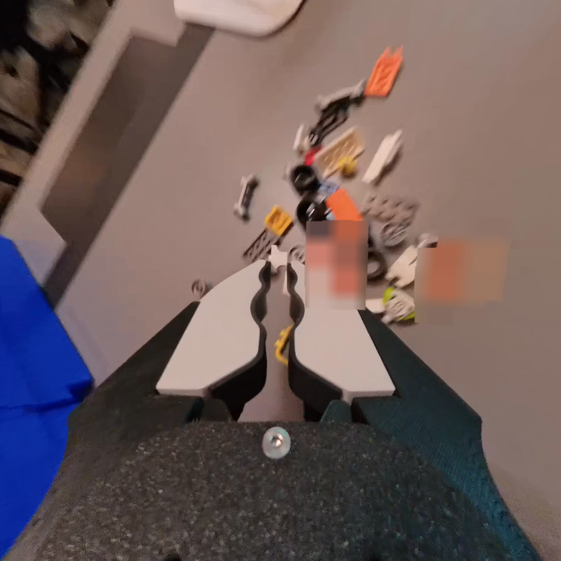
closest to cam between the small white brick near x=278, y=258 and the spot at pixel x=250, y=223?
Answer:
small white brick near x=278, y=258
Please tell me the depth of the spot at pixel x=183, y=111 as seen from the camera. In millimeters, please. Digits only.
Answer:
240
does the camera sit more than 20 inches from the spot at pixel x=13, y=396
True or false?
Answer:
False.
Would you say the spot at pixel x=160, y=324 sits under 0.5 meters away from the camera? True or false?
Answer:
True.
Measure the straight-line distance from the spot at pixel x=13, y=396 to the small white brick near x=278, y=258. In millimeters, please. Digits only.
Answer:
224
